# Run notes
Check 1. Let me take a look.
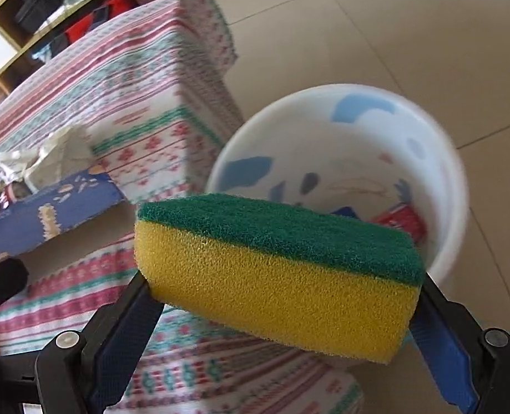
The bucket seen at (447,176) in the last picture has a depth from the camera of 20 centimeters.
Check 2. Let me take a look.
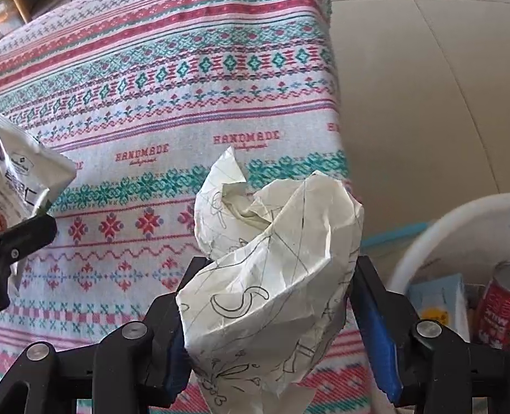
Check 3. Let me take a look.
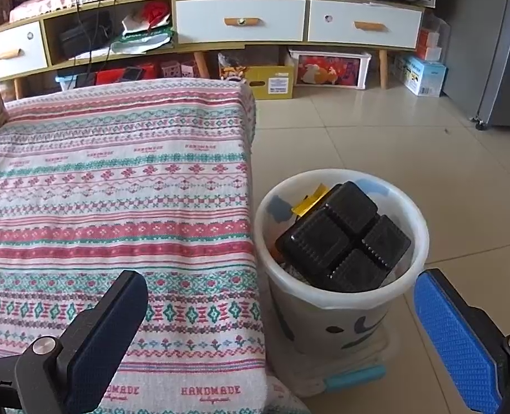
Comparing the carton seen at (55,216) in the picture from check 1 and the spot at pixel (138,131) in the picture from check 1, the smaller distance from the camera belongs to the carton seen at (55,216) in the picture from check 1.
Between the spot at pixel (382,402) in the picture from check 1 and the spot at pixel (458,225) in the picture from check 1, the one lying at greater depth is the spot at pixel (382,402) in the picture from check 1.
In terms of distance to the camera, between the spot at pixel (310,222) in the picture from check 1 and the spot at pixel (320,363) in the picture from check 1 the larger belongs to the spot at pixel (320,363) in the picture from check 1.
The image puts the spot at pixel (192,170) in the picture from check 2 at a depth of 20 centimeters.
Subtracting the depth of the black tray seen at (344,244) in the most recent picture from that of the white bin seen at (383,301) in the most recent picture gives -5 centimeters.
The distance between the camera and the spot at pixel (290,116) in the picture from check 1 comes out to 27 centimeters.
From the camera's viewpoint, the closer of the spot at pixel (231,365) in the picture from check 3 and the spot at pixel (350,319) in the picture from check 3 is the spot at pixel (231,365) in the picture from check 3.
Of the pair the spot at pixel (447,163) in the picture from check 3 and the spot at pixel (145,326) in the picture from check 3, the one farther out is the spot at pixel (447,163) in the picture from check 3.
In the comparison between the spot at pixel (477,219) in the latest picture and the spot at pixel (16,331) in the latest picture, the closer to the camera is the spot at pixel (16,331) in the latest picture.
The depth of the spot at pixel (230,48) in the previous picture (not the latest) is 24 centimeters.
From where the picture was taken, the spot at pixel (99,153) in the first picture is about 30 centimeters away.
